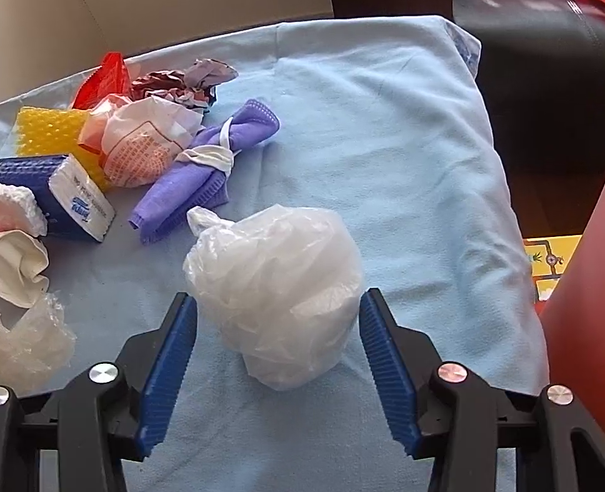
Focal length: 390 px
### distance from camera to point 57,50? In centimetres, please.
Looks like 98.4 cm.

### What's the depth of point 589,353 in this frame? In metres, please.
I'd estimate 0.172 m.

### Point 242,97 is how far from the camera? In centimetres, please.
Looks like 24.7 cm.

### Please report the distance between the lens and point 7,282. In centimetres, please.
16.4 cm, roughly.

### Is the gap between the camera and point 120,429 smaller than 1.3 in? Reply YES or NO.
NO.

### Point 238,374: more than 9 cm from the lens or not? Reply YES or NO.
YES.

